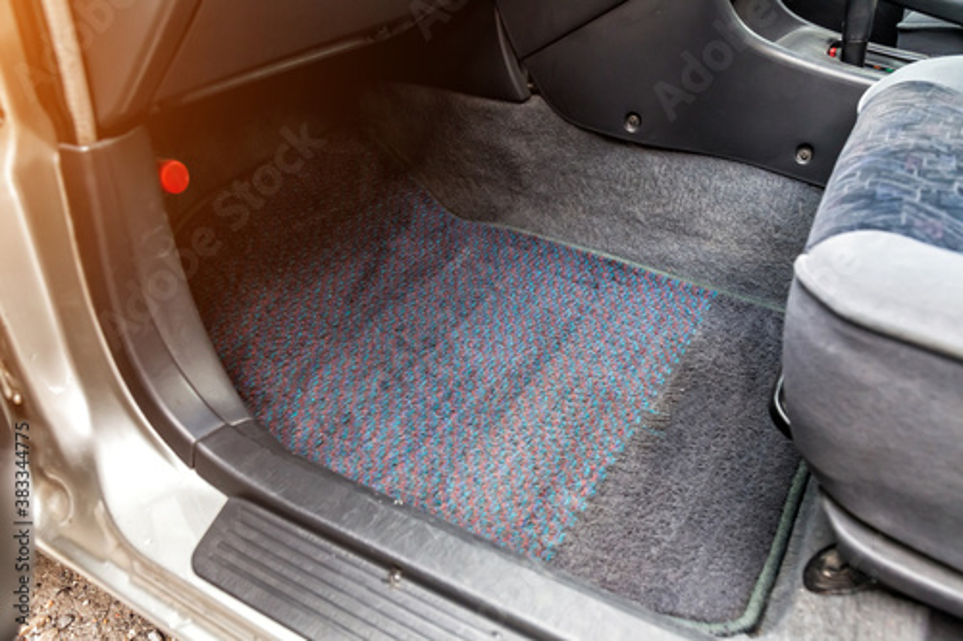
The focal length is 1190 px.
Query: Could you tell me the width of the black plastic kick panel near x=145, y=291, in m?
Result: 0.11
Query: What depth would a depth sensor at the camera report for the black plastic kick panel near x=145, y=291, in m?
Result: 0.95
